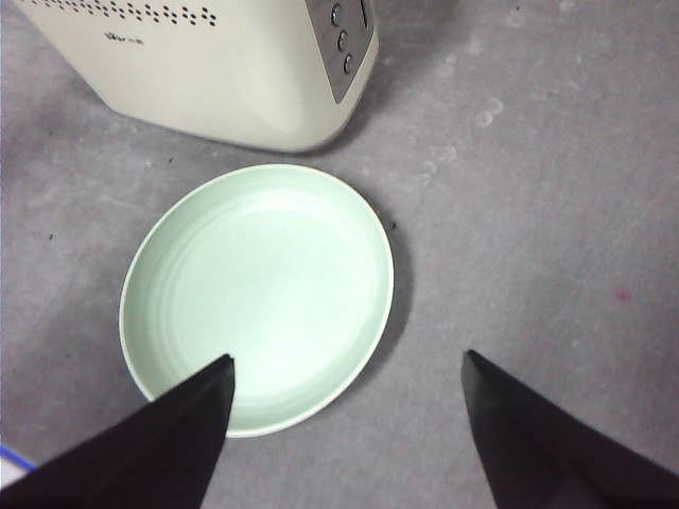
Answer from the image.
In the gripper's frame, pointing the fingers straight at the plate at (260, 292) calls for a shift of 2.6 inches left and 3.3 inches down.
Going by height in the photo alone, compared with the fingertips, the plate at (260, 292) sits higher.
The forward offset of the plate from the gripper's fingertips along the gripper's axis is 8.6 inches.
